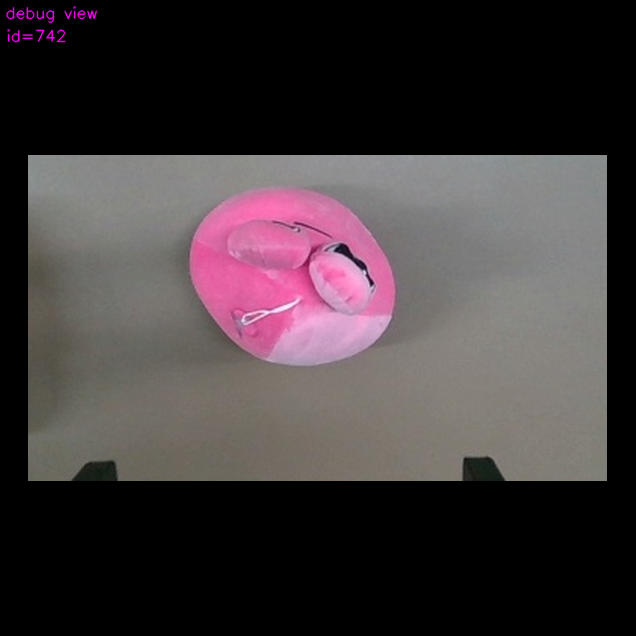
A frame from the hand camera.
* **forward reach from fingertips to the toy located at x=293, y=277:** 27.8 cm
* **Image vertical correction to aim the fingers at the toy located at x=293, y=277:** Up
